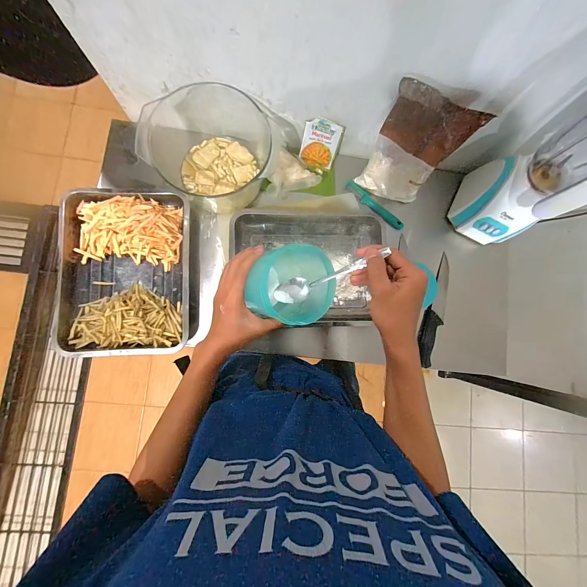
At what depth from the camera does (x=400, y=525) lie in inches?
8.08

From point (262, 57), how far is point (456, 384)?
1574mm

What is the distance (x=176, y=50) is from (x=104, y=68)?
0.162 metres

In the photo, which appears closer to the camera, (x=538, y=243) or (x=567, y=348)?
(x=567, y=348)

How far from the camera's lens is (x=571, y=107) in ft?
1.533

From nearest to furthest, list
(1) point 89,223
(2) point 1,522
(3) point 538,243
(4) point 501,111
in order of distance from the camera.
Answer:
(4) point 501,111
(1) point 89,223
(3) point 538,243
(2) point 1,522

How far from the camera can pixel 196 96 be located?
545 millimetres

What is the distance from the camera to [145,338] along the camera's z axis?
1.794 ft

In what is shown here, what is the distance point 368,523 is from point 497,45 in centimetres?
61.6

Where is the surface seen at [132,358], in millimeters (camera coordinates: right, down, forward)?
(-759, 307, 1269)

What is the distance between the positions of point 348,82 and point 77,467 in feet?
5.581

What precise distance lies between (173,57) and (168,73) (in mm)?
39

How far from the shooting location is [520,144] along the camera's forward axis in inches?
22.25

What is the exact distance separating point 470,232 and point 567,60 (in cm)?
31.7

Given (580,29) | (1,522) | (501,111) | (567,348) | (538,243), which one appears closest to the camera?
(580,29)

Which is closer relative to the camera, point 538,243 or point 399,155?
point 399,155

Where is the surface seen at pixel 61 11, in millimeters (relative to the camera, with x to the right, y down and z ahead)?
(-354, -429, 411)

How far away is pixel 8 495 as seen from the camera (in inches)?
46.41

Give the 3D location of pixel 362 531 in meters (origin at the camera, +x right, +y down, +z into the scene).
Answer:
(0.049, 0.171, 0.193)

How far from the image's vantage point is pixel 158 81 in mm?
513

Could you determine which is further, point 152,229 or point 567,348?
point 567,348

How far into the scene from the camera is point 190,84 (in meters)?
0.513

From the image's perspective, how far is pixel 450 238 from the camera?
29.94 inches
